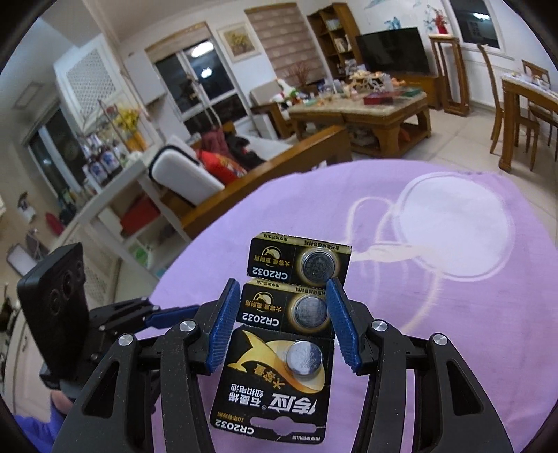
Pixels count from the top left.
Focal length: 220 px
Relative to the camera, the spot at pixel (310, 62) is deeper than the spot at pixel (420, 286) by 2.789 metres.
The camera's distance to the spot at pixel (232, 261) comes out to 0.322 metres.
Of the coffee table at (359, 112) and the spot at pixel (340, 402), the one farther from the camera is the coffee table at (359, 112).
Between the spot at pixel (422, 344) and the purple tablecloth at (453, 314), the lens is nearest to the spot at pixel (422, 344).
